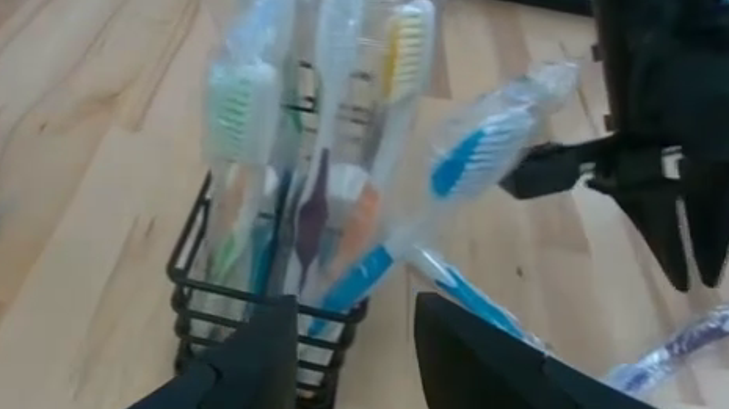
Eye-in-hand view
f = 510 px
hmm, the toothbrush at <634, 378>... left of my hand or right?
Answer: Right
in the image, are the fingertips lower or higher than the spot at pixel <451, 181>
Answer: Lower
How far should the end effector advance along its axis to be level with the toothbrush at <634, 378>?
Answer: Roughly 0.148 meters
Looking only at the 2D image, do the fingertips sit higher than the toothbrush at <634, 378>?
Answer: Yes
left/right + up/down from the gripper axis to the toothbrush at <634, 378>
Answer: 0.174 meters to the right / 0.129 meters down
